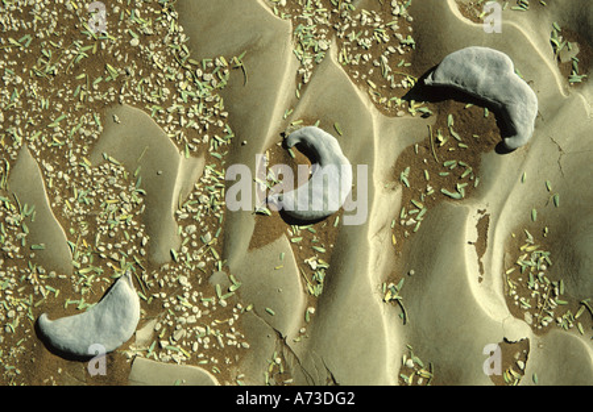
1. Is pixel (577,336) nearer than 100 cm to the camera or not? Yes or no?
Yes
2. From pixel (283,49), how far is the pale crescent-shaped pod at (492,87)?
approx 153 mm
